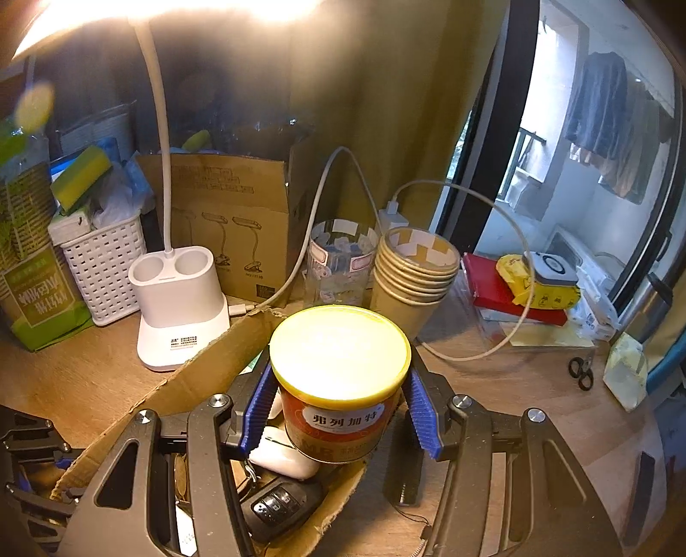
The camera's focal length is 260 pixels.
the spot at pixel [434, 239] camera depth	24.1 cm
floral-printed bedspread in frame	N
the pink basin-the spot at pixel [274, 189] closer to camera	Pink basin not visible
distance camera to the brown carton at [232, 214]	22.7 cm
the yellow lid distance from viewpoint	9.7 cm
